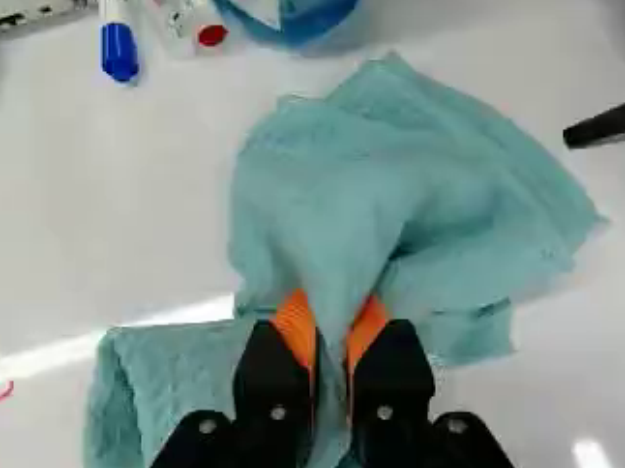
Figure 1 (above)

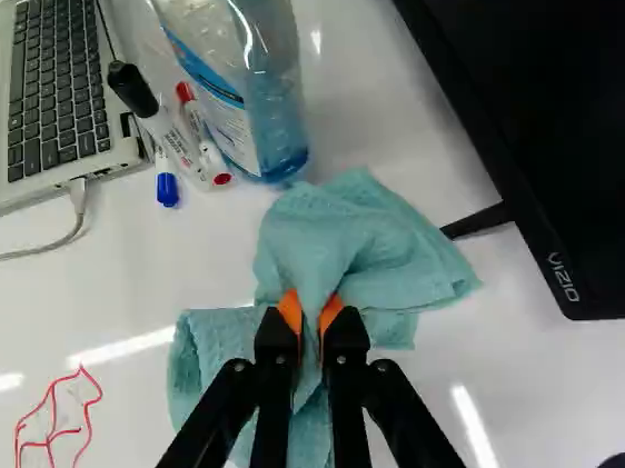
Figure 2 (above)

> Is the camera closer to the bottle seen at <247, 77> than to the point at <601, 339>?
Yes.
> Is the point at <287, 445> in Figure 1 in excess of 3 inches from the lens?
Yes.
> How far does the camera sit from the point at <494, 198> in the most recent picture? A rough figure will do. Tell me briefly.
10 inches or so.
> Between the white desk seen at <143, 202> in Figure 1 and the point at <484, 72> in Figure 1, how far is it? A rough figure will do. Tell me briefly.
Estimated: 8 inches.
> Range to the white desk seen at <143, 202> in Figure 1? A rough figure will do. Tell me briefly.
That's 9 inches.
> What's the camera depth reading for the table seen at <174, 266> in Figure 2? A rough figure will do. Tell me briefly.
Somewhere near 9 inches.
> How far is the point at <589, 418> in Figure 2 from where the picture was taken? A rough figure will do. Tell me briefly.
7 inches.
